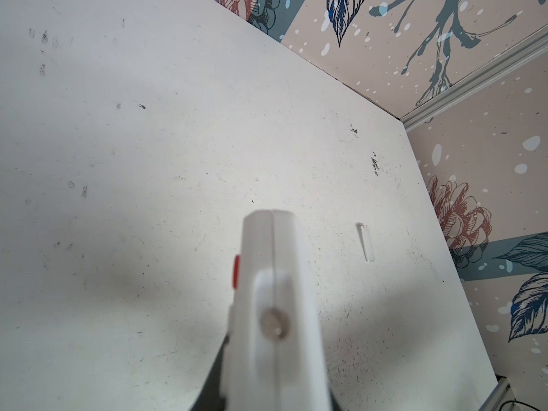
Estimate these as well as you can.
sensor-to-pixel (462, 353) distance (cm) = 52
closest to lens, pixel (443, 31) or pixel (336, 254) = pixel (336, 254)
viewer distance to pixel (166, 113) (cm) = 27
